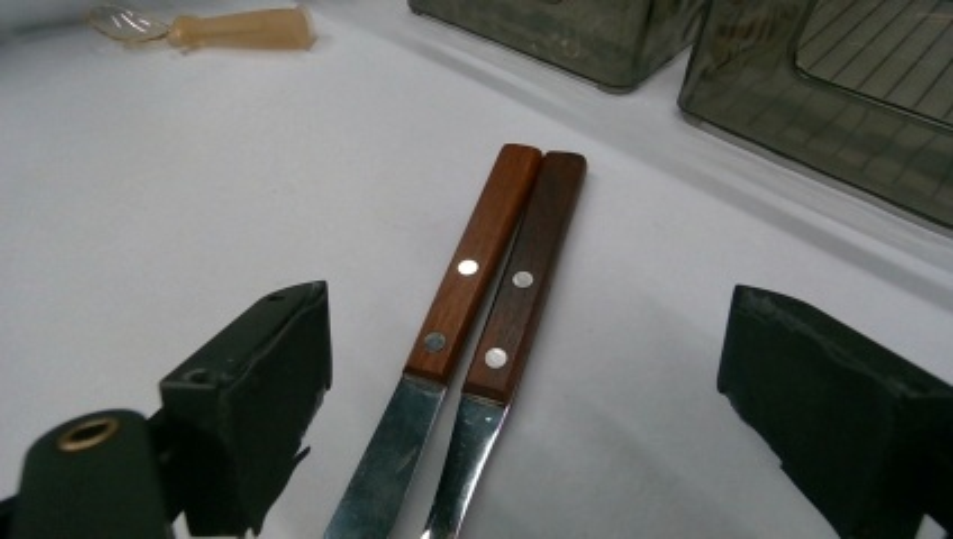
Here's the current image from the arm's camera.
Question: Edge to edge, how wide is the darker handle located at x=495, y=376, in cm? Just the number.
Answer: 1.3

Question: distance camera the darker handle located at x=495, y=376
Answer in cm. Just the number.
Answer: 12.5

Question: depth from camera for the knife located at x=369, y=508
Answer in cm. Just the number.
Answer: 11.1

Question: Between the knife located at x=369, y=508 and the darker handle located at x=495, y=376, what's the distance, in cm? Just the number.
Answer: 4.2

